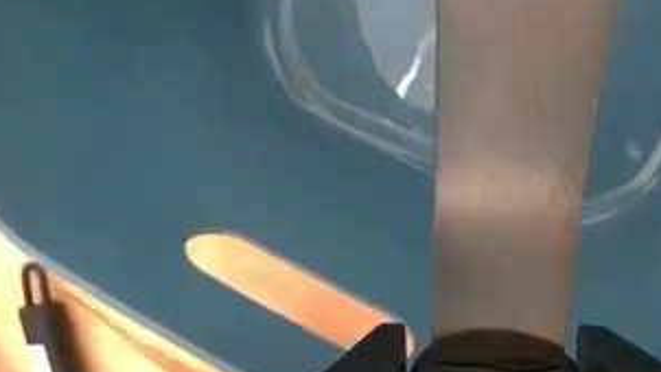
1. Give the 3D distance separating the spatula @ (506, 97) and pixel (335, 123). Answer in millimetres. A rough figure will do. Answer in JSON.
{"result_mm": 173}
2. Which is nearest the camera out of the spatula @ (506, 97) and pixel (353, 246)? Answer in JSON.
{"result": "spatula @ (506, 97)"}
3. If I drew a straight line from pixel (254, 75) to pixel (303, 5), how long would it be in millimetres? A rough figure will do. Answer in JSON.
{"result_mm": 30}
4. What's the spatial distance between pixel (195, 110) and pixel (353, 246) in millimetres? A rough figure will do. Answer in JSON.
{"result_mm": 61}
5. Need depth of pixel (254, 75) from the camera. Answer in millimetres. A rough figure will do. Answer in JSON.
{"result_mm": 243}
